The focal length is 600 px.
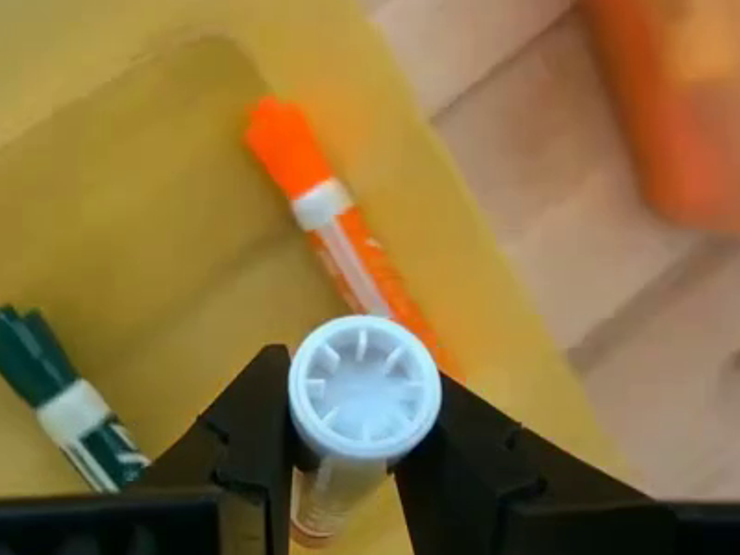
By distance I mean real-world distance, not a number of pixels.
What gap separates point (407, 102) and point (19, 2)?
0.120 meters

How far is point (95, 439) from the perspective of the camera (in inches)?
6.15

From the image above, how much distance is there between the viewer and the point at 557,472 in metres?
0.068

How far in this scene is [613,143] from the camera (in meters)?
0.221

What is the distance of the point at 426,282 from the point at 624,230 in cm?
7.7

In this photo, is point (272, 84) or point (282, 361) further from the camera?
point (272, 84)

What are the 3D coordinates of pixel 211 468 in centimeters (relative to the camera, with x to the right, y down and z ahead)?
(-1.7, 2.0, 6.2)

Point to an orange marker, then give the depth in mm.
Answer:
(333, 228), 173 mm

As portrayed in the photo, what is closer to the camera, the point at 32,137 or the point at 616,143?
the point at 32,137

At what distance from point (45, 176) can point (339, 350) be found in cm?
13.0

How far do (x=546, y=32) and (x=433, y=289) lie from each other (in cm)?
9.6

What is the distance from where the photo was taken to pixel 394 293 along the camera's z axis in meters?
0.181

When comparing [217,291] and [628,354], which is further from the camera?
[628,354]

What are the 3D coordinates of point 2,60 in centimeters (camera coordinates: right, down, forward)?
(-10.5, -6.2, 15.8)

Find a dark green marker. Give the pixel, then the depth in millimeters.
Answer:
[58, 394], 154 millimeters

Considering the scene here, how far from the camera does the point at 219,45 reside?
0.177 meters

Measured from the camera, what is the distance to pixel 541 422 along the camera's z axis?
0.717ft

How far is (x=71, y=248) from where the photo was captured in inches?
6.58

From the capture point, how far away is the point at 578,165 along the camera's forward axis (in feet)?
0.713
